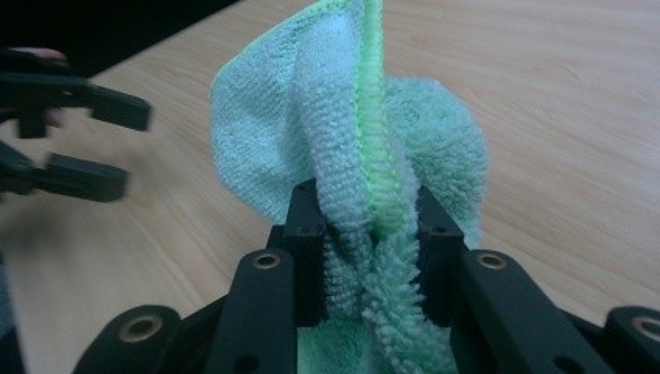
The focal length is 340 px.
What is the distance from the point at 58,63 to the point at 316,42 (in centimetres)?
25.7

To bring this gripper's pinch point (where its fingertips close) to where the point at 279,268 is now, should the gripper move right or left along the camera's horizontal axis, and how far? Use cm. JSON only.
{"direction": "left", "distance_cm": 1.9}

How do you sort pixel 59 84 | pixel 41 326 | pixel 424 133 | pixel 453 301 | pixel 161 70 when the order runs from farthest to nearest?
pixel 161 70 > pixel 59 84 > pixel 41 326 > pixel 424 133 > pixel 453 301

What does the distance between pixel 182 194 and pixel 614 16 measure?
1.309ft

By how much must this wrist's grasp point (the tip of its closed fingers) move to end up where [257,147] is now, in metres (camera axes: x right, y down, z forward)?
(-0.038, -0.023, 0.026)

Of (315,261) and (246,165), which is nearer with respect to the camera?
(315,261)

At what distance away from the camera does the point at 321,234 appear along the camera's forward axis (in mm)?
77

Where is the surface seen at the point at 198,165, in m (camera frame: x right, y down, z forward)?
(-0.106, -0.017, 0.273)

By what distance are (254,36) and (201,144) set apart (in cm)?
20.4

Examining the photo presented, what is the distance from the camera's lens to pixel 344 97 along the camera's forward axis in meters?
0.089

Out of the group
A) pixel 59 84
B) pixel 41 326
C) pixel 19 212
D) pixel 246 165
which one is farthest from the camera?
pixel 19 212

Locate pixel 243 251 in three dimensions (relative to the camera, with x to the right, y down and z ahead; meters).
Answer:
(-0.053, 0.040, 0.207)

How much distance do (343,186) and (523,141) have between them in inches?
7.41

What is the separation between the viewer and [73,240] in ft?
0.796

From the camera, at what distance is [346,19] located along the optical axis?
0.112 meters

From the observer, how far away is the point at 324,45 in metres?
0.101

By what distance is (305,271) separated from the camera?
7.6cm

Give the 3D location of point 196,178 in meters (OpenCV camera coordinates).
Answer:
(-0.103, -0.006, 0.262)

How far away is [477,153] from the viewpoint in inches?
4.21

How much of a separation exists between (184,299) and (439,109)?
17.0 cm

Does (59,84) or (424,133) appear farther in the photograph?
(59,84)

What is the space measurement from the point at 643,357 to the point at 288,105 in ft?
0.353

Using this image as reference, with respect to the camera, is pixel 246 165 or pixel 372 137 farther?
pixel 246 165

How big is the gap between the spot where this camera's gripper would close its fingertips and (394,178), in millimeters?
30

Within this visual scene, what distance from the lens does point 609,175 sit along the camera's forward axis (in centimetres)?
19.2

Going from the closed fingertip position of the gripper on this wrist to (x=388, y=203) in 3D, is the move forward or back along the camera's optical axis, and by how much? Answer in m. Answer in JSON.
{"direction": "back", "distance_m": 0.030}

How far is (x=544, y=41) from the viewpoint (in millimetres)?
295
